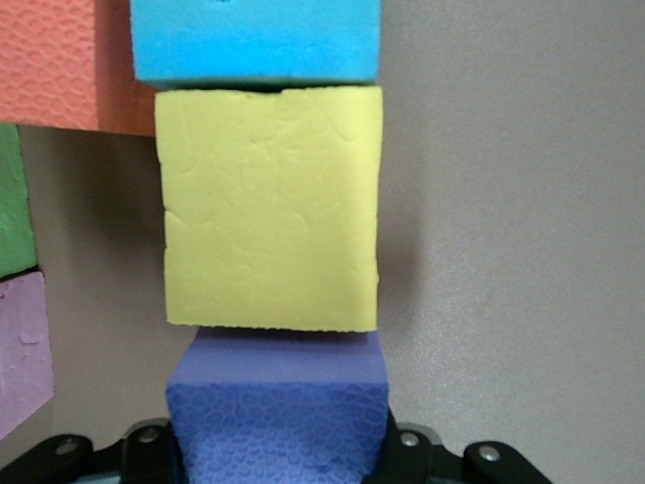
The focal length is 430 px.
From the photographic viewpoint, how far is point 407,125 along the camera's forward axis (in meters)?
0.16

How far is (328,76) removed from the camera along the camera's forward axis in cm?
10.1

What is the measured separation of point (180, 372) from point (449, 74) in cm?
13.3

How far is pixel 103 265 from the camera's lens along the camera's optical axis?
17.8 centimetres

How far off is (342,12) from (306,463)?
4.57 inches

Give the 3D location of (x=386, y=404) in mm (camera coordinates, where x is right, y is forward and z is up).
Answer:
(17, 113, -43)

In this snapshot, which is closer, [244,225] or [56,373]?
[244,225]

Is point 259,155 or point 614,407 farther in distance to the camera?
point 614,407

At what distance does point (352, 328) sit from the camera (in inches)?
4.52

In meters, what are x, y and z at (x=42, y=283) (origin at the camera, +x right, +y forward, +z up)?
(-0.120, 0.181, -0.018)

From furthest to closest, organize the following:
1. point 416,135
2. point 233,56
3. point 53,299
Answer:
point 53,299 > point 416,135 > point 233,56

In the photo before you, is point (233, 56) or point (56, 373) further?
point (56, 373)

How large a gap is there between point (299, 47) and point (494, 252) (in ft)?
0.36

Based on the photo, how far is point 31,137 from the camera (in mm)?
170

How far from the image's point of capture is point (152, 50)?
0.10 m

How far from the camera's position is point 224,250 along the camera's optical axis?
11.3cm

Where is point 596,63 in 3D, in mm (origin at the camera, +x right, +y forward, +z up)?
(96, 151, 62)

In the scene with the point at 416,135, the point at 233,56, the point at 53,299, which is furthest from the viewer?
the point at 53,299

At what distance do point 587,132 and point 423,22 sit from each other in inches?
2.79

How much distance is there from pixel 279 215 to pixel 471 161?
86mm

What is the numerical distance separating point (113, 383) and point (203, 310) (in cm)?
10.4

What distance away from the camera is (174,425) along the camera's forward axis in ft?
0.38

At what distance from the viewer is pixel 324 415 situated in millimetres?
114
